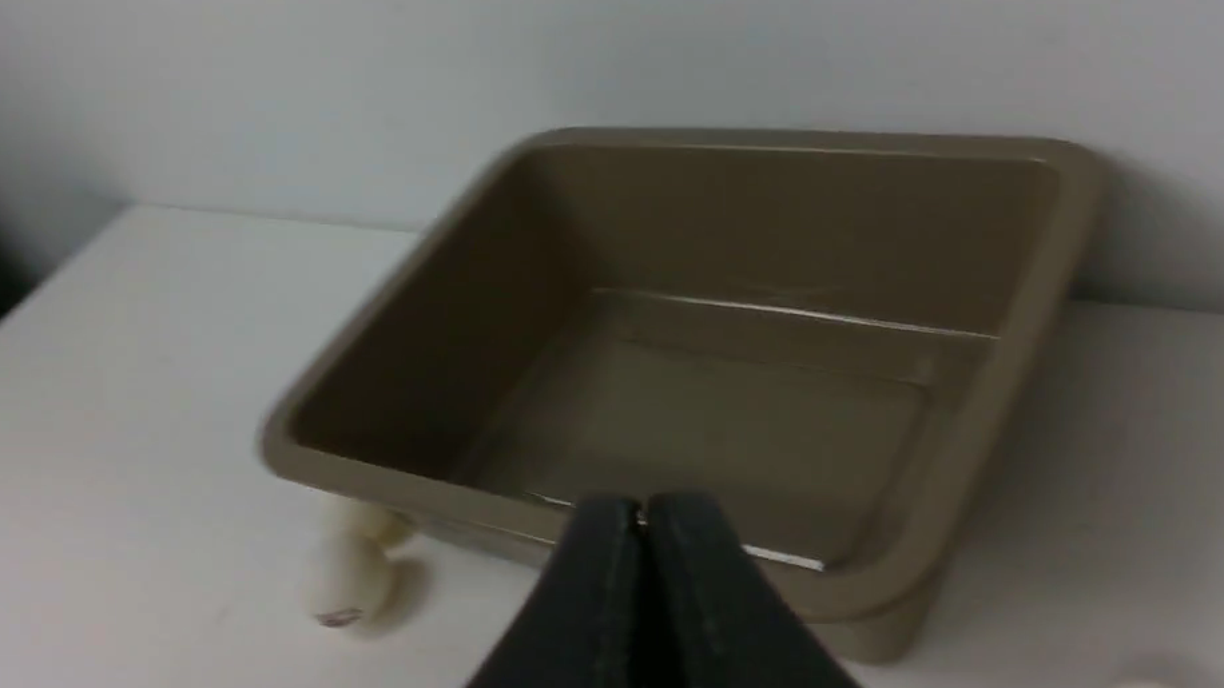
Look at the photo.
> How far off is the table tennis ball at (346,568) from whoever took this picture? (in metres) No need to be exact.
0.52 metres
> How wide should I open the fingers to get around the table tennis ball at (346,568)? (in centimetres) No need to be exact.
4 centimetres
